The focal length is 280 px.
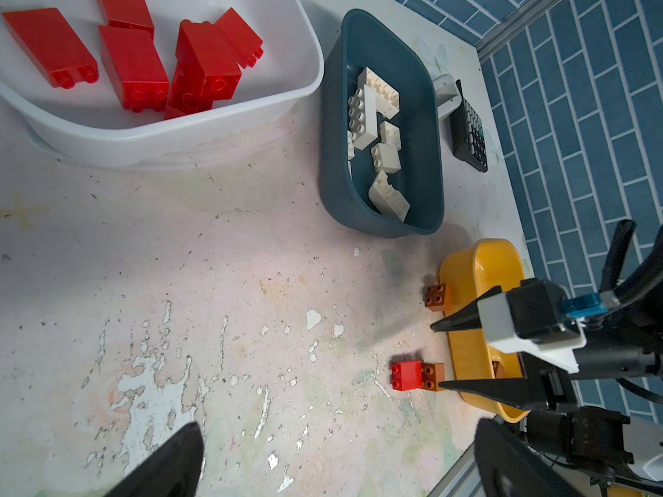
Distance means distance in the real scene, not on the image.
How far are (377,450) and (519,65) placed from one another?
34.55 inches

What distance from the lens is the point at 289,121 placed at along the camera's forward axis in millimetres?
332

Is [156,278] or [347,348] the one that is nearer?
[156,278]

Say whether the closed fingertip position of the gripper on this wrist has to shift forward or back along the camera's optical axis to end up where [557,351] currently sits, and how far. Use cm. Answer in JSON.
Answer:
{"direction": "forward", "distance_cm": 8.7}

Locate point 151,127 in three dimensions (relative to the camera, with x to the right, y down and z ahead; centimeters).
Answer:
(-11.5, -7.2, 18.9)

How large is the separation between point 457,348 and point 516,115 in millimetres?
643

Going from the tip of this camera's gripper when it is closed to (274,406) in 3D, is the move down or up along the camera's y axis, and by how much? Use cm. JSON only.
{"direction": "down", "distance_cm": 8.1}

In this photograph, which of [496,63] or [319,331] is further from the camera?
[496,63]

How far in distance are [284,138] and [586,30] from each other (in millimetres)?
744

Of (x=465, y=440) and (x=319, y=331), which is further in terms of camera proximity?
(x=465, y=440)

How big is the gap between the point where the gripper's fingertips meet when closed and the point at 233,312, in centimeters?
18.6

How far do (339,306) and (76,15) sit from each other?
12.57 inches

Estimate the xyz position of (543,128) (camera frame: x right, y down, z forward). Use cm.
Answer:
(52.7, -27.6, 70.1)

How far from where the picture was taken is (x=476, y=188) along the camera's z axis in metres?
0.582

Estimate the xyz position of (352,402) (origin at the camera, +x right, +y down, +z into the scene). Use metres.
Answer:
(0.024, 0.162, 0.301)

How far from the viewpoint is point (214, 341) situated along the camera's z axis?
238mm

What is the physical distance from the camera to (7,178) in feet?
0.626

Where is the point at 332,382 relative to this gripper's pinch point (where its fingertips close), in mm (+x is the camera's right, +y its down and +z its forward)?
(0, 78, 203)

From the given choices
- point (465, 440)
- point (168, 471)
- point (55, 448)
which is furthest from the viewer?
point (465, 440)

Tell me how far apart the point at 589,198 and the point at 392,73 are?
57.2 cm

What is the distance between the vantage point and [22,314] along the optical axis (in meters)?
0.180

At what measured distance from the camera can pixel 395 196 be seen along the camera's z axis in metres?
0.380

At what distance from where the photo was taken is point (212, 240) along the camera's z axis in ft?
0.837

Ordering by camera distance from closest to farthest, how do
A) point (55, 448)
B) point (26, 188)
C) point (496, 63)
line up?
1. point (55, 448)
2. point (26, 188)
3. point (496, 63)

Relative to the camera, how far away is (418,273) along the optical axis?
1.356 ft

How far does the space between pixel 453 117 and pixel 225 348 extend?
0.568 metres

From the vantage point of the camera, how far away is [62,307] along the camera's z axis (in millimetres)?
191
